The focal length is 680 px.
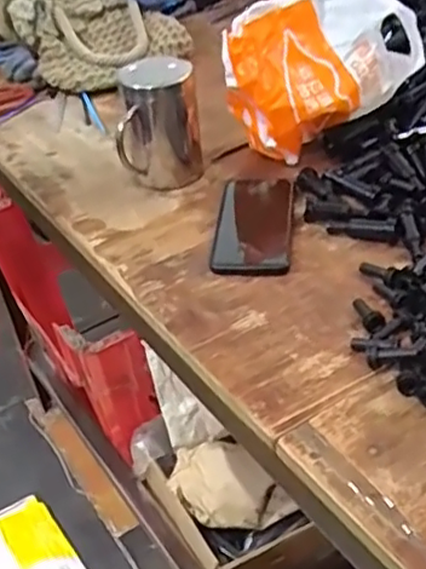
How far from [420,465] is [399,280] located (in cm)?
17.9

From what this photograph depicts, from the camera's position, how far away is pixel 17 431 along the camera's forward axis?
56.48 inches

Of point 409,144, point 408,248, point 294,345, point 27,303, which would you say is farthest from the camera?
point 27,303

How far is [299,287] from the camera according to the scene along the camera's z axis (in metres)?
0.61

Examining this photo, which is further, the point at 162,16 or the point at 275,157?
the point at 162,16

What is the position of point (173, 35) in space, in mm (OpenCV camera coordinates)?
(-57, -357, 1010)

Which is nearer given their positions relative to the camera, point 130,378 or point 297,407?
point 297,407

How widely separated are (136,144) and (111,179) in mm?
52

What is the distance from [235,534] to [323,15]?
0.71 m

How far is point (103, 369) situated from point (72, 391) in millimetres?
353

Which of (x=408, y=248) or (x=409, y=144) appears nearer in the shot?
(x=408, y=248)

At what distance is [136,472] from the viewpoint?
1.13 m

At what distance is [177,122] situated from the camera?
2.457ft

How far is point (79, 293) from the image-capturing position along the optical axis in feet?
4.39

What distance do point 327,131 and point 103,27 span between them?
1.504ft

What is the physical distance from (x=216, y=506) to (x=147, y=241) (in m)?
0.48

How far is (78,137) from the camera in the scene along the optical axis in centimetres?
88.6

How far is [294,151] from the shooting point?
29.93 inches

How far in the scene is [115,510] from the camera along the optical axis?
125.1cm

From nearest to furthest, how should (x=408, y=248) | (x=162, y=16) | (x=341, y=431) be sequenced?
(x=341, y=431) → (x=408, y=248) → (x=162, y=16)

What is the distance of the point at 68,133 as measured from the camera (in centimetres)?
88.5

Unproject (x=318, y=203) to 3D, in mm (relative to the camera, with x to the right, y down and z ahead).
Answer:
(104, -79, 677)

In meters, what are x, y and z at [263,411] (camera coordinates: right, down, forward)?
(0.037, 0.093, 0.500)
